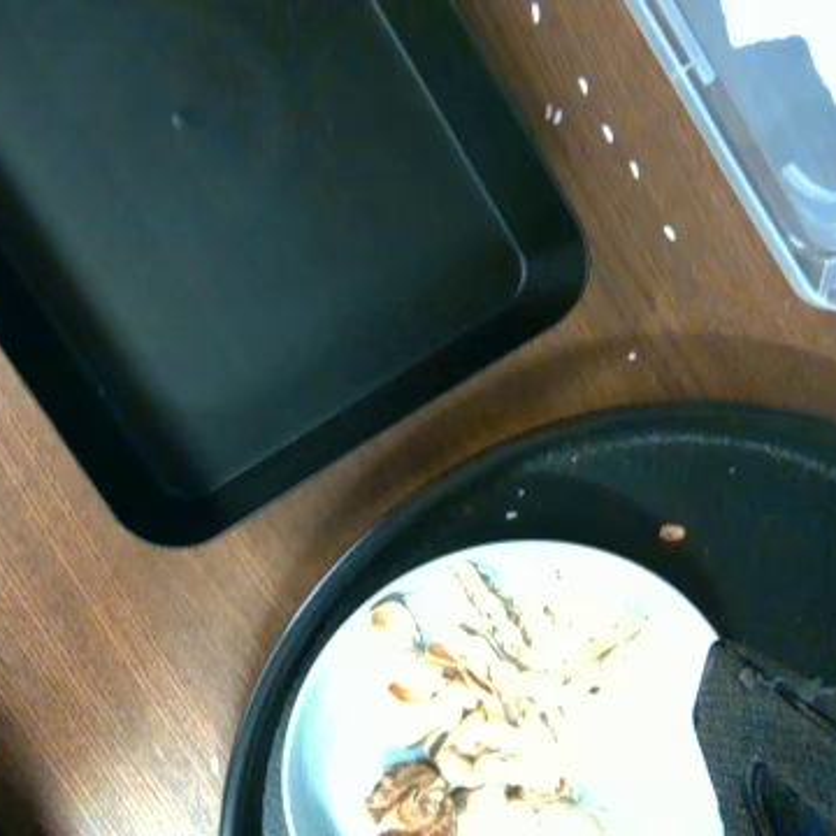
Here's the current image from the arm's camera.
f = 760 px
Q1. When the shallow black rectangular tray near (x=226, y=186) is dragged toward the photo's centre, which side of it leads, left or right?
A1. right

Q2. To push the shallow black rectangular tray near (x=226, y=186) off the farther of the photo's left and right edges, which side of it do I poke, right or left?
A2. left

